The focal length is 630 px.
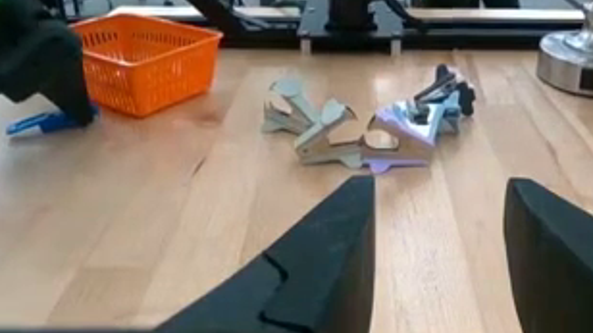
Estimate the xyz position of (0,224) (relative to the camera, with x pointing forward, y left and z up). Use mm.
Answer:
(449, 191, -36)

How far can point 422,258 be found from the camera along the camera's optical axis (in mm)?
391

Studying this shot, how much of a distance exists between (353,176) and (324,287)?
0.420 m

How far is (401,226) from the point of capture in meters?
0.423

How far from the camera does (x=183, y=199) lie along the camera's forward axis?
1.535 ft

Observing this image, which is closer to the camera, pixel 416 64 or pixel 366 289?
pixel 366 289

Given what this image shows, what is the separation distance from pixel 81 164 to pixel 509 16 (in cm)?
54.6

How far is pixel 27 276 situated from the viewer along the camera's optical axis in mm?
400

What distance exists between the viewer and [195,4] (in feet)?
2.524

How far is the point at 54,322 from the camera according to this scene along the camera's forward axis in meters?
0.363

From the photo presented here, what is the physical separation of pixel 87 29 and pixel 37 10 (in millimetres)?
180

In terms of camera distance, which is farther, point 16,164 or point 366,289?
point 16,164

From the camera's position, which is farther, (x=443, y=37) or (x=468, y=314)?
(x=443, y=37)

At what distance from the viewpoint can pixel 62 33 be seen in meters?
0.490

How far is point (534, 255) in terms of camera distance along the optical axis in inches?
3.42

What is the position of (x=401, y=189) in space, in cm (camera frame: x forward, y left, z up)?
(46.6, -7.9, -1.7)

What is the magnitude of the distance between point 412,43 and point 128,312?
1.613 feet
